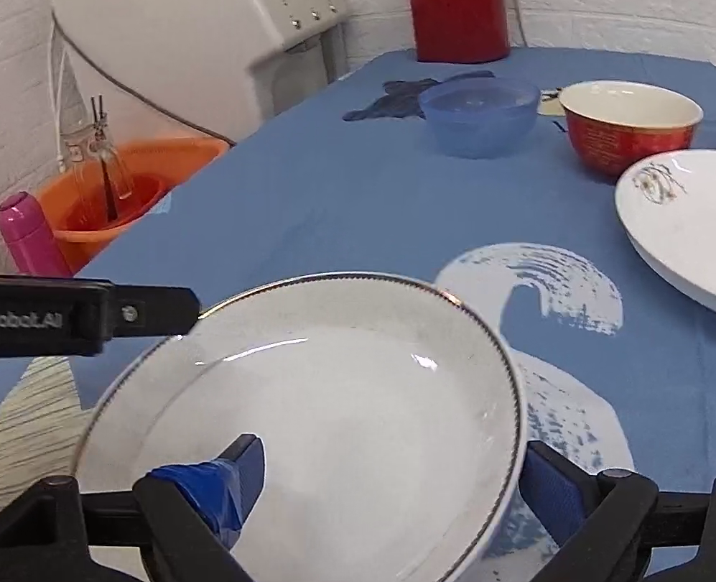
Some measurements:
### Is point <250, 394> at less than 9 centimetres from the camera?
nope

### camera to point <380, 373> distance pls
approx. 17 centimetres

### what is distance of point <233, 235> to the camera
approx. 38 centimetres

